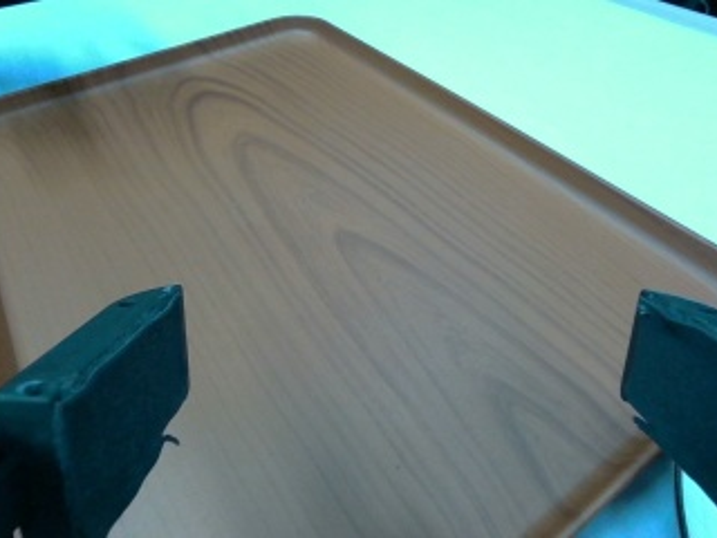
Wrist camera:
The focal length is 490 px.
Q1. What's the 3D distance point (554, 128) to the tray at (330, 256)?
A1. 0.167 meters

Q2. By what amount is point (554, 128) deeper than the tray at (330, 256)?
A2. 0.068 meters

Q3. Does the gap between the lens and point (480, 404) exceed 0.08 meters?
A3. Yes

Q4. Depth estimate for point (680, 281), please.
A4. 0.206 meters

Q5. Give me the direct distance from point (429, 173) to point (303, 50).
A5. 0.181 meters

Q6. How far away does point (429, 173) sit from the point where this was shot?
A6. 0.263 meters

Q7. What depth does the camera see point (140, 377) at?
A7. 0.073 meters

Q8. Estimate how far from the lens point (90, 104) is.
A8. 0.333 meters

